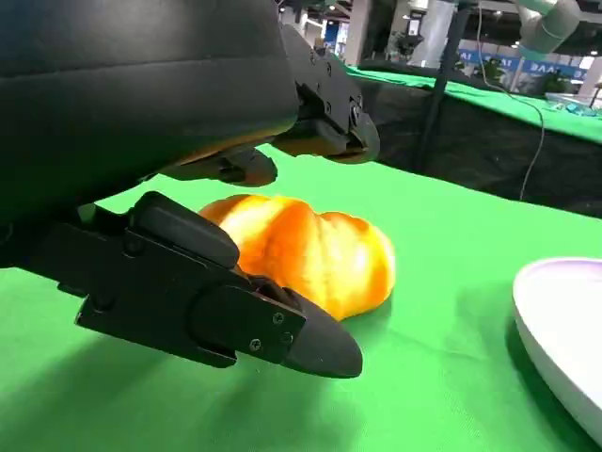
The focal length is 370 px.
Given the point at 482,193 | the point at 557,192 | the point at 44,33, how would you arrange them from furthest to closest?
1. the point at 557,192
2. the point at 482,193
3. the point at 44,33

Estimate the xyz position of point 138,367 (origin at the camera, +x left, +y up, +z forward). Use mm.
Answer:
(62, -52, 136)

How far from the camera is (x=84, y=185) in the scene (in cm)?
6.1

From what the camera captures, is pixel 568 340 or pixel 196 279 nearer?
pixel 196 279

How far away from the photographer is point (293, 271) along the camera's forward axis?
14.2 centimetres

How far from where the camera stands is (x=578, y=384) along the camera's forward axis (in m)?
0.12

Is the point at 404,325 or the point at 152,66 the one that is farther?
the point at 404,325

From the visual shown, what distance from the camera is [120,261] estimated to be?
0.252 feet

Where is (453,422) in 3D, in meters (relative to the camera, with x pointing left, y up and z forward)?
(-0.054, -0.071, 0.134)

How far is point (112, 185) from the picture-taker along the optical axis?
0.07m

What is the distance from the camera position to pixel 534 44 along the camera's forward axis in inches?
53.30

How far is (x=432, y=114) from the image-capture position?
0.80 meters

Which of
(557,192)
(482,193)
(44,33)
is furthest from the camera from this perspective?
(557,192)

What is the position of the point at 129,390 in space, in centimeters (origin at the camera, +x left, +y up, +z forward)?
(6.1, -5.6, 12.6)

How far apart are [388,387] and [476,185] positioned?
2.642ft

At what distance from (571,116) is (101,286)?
0.96 m

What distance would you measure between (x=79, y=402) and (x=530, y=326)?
0.17 metres

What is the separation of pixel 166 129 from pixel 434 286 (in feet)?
0.64

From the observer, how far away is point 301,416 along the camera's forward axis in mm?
127

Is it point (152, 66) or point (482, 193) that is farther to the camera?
point (482, 193)

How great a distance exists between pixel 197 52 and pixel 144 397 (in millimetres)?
113

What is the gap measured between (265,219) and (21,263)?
0.09 m

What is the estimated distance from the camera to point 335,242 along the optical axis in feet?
0.52
